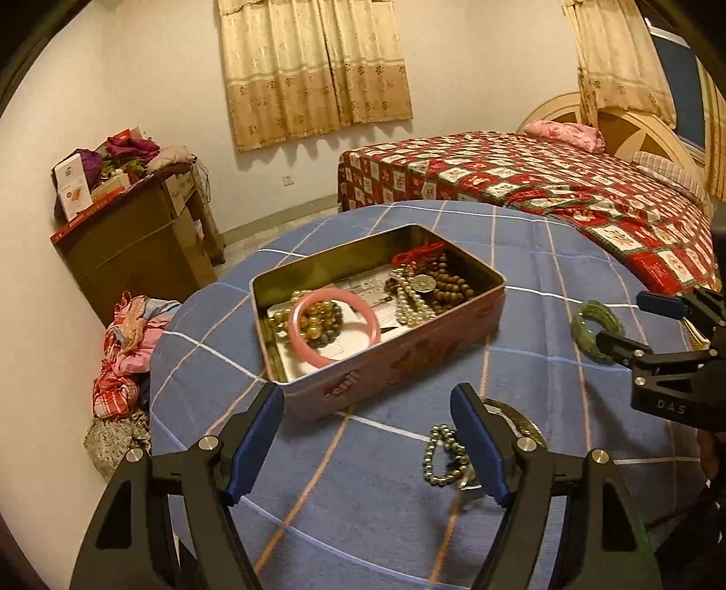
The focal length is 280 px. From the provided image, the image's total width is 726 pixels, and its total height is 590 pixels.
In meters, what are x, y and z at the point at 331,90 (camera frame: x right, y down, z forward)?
(-0.270, -1.733, 1.660)

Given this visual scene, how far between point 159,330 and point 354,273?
978mm

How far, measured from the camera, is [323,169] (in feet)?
6.999

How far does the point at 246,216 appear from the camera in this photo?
2.076 meters

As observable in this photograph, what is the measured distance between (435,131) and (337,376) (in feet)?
9.396

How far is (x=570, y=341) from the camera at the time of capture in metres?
0.207

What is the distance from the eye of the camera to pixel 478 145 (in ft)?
3.612

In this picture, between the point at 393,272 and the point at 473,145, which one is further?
the point at 473,145

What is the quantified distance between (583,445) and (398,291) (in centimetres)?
21.6

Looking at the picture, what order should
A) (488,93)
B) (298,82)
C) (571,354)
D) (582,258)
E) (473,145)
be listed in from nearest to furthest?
(571,354)
(582,258)
(473,145)
(298,82)
(488,93)

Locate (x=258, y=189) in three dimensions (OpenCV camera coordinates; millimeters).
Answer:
(-869, -1003, 1991)

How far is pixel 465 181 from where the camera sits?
0.638 meters

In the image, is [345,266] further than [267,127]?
No

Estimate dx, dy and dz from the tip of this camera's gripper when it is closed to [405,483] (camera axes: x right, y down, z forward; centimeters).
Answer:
(2.5, 7.0, 1.8)

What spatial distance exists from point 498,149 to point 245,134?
1.723m

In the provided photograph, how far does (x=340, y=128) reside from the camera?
192.7cm

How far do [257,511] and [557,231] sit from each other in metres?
0.483

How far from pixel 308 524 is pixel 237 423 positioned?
100mm

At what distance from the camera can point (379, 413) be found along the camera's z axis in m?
0.192

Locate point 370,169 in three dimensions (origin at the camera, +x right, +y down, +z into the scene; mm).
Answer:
(17, -620, 1100)

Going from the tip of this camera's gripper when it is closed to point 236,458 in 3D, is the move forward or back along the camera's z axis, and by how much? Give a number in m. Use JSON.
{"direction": "back", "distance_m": 0.065}

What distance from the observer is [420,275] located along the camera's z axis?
0.900 feet

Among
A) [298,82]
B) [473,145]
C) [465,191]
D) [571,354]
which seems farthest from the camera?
[298,82]

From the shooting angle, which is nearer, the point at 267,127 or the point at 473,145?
the point at 473,145

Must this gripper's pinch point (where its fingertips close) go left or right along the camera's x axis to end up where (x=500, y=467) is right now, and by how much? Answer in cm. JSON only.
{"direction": "right", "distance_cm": 3.8}

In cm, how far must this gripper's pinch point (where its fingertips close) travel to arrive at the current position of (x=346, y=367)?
4.6

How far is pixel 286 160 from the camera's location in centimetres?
195.2
